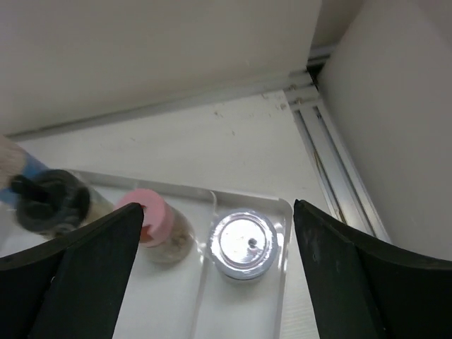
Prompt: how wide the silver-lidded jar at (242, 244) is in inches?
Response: 2.3 inches

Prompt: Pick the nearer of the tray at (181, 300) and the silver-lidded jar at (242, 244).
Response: the silver-lidded jar

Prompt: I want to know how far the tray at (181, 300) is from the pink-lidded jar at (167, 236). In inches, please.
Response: 3.8 inches

